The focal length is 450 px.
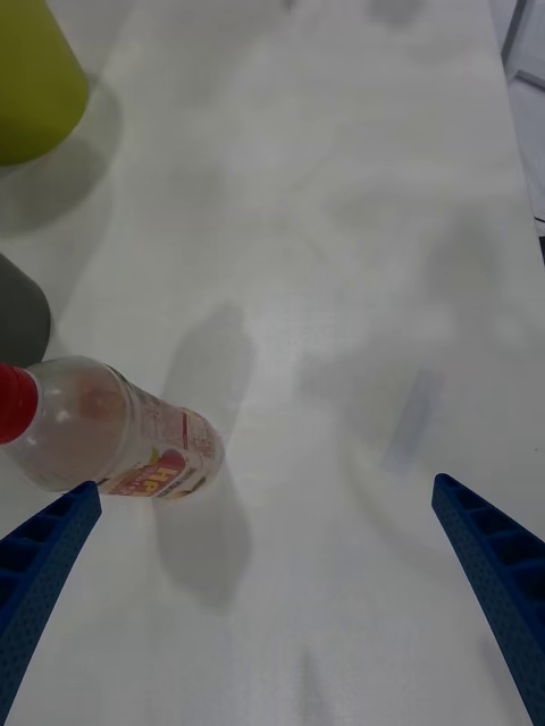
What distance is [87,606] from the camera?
33.5cm

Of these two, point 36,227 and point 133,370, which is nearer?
point 133,370

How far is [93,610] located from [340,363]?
266 millimetres

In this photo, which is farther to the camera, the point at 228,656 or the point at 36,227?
the point at 36,227

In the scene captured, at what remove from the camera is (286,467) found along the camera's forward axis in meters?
0.34

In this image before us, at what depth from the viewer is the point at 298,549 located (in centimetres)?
31.8

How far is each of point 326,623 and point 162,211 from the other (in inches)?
14.85

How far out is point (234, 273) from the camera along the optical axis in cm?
39.4

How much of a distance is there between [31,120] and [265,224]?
0.902 feet

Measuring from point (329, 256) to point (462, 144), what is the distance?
0.510ft

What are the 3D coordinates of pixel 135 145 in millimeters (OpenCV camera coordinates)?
(-141, -230, 463)

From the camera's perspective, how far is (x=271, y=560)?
0.32m

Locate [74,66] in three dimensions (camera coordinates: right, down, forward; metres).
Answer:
(-0.212, -0.323, 0.477)

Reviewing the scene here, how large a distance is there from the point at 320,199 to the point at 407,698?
1.252 feet

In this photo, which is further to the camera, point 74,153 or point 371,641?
point 74,153

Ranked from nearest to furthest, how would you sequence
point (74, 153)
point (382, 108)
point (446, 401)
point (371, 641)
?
point (371, 641)
point (446, 401)
point (382, 108)
point (74, 153)

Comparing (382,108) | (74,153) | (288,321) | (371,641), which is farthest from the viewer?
(74,153)

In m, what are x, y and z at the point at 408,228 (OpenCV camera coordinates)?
(0.115, -0.115, 0.374)

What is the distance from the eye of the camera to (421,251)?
366 millimetres

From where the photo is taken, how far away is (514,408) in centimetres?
31.7

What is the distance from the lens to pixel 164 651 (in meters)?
0.32

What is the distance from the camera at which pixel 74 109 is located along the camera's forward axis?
481 millimetres

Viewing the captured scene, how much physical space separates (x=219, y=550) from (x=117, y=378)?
0.561 feet
